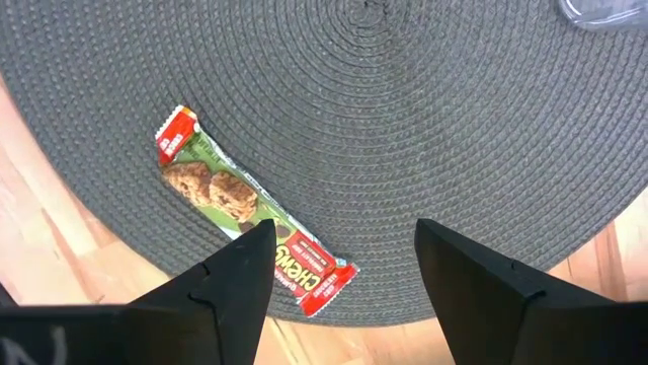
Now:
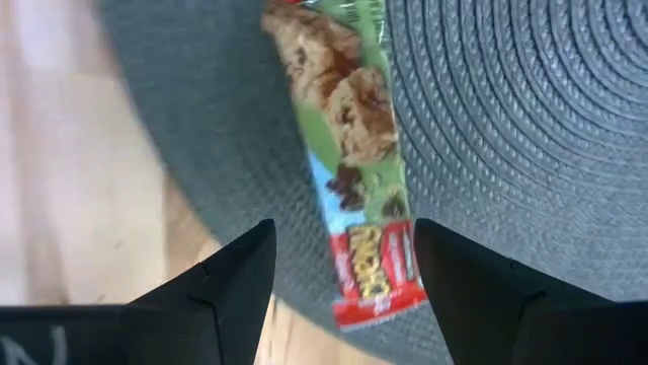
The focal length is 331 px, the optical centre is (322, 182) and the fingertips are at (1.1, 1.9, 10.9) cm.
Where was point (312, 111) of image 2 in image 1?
[206, 206]
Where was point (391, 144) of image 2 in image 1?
[255, 200]
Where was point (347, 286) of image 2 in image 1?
[292, 288]
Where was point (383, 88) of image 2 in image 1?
[231, 177]
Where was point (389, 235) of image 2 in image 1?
[293, 247]
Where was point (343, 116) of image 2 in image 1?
[222, 200]
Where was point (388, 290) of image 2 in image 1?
[319, 278]
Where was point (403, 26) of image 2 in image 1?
[226, 141]
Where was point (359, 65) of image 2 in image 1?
[212, 174]
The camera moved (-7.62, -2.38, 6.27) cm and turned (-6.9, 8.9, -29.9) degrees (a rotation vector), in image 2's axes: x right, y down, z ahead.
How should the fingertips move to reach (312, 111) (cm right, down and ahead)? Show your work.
In image 1: (206, 206)
Lens distortion: small
Without the rotation = (206, 206) rotated by (6.9, -8.9, 29.9) degrees = (160, 88)
Disparity in x = 160 - 312 = -152 px
Pixels from centre = 160 - 322 = -162 px
Depth = (focal length · move right - pixels from centre · move ahead) / disparity = (331 · (-7.62) - (-162) · 6.27) / (-152) = (-2522.22 - (-1015.74)) / (-152) = -1506.48 / (-152) = 9.9 cm
Right of the camera = (x - centre x) · depth / focal length = (312 - 322) · 9.9 / 331 = -0.3 cm
Down from the camera = (y - centre y) · depth / focal length = (111 - 182) · 9.9 / 331 = -2.1 cm
From the fingertips = (right, down, depth) - fingertips = (-0.3, -2.1, 9.9) - (1.1, 1.9, 10.9) = (-1.4, -4.0, -1.0) cm
Between the fingers? no
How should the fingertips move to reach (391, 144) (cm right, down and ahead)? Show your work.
In image 1: (255, 200)
Lens distortion: small
Without the rotation = (255, 200) rotated by (6.9, -8.9, 29.9) degrees = (211, 110)
Disparity in x = 211 - 391 = -180 px
Pixels from centre = 211 - 322 = -111 px
Depth = (focal length · move right - pixels from centre · move ahead) / disparity = (331 · (-7.62) - (-111) · 6.27) / (-180) = (-2522.22 - (-695.97)) / (-180) = -1826.25 / (-180) = 10.1 cm
Right of the camera = (x - centre x) · depth / focal length = (391 - 322) · 10.1 / 331 = 2.1 cm
Down from the camera = (y - centre y) · depth / focal length = (144 - 182) · 10.1 / 331 = -1.2 cm
From the fingertips = (right, down, depth) - fingertips = (2.1, -1.2, 10.1) - (1.1, 1.9, 10.9) = (1.0, -3.1, -0.8) cm
Between the fingers? no
